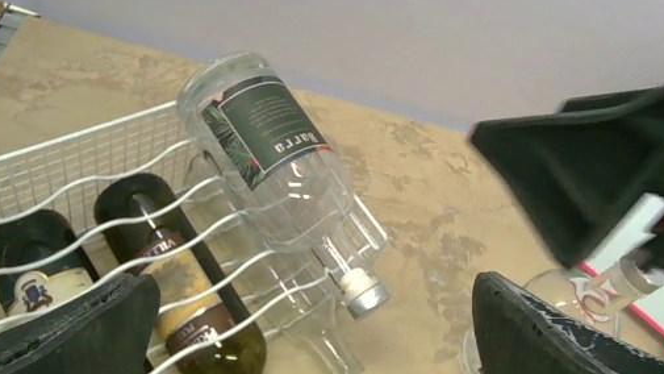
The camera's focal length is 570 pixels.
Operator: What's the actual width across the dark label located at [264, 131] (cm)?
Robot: Probably around 7.2 cm.
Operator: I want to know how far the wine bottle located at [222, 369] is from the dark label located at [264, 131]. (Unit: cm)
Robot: Just about 19.4 cm.
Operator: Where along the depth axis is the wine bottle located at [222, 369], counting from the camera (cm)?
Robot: Estimated at 45.4 cm.
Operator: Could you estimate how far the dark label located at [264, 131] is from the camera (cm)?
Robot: Depth: 43.2 cm.
